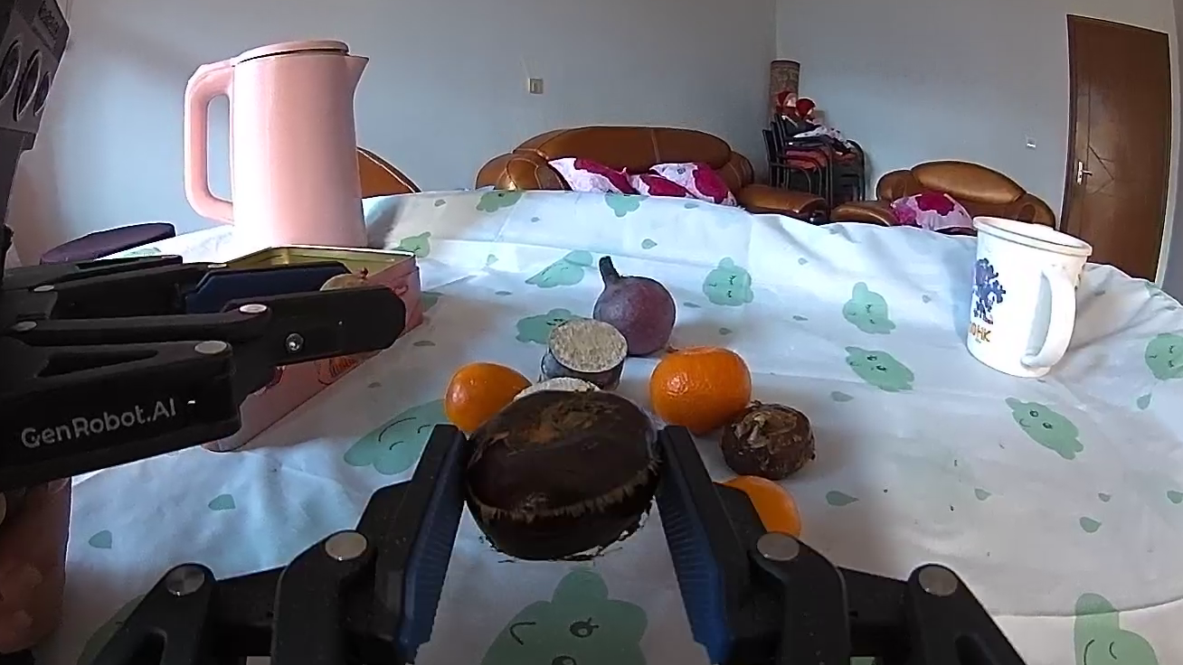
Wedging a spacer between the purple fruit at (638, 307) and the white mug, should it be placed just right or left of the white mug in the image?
left
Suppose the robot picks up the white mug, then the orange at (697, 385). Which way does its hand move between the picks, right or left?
left
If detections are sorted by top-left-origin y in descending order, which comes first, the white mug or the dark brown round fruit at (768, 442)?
the dark brown round fruit
